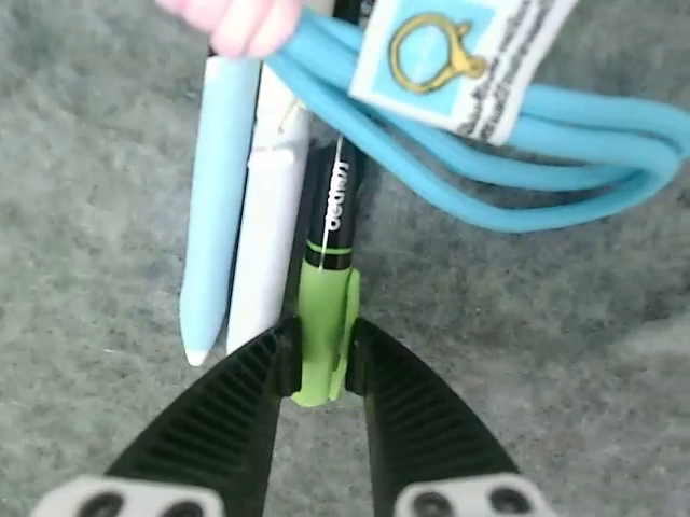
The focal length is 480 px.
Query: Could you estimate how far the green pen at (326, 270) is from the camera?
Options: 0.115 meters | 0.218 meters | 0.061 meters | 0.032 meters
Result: 0.115 meters
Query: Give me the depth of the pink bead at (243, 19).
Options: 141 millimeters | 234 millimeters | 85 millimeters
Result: 85 millimeters
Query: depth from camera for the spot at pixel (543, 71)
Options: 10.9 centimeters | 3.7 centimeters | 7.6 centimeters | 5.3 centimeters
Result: 10.9 centimeters
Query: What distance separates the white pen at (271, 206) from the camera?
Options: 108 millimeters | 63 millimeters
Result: 108 millimeters
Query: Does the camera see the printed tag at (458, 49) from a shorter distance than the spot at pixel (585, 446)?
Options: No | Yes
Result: Yes
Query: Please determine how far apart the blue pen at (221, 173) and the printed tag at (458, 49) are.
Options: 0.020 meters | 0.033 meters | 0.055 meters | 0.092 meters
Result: 0.055 meters
